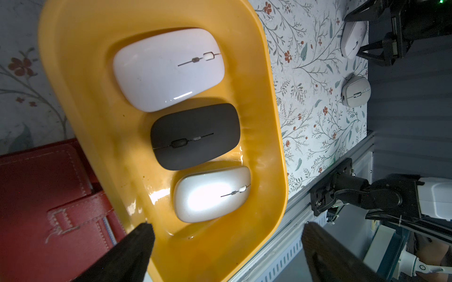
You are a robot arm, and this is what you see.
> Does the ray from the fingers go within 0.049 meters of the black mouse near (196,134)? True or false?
true
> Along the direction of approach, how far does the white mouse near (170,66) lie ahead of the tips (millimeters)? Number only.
94
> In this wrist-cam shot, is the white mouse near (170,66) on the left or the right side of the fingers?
left
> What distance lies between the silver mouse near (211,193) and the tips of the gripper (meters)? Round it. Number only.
0.09
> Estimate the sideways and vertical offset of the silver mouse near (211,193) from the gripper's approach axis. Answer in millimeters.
left: 17, then down: 45
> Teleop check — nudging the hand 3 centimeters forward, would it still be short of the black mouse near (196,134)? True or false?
true
